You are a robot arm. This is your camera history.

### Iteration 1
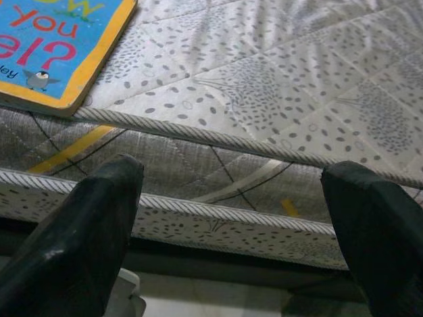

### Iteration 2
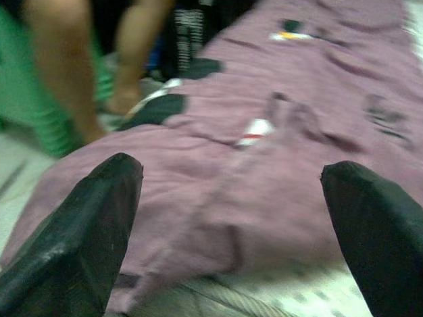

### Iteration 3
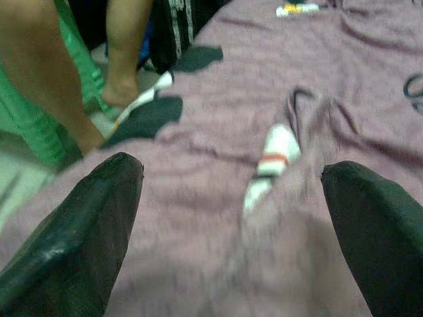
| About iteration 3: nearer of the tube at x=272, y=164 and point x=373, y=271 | point x=373, y=271 |
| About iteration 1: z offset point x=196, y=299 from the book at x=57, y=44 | 12.6 inches |
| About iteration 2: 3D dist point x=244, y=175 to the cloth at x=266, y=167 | 0.7 inches |
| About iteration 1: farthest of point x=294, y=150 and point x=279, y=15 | point x=279, y=15 |
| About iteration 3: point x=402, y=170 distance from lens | 6.6 inches |
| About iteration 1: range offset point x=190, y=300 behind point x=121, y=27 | 10.8 inches |
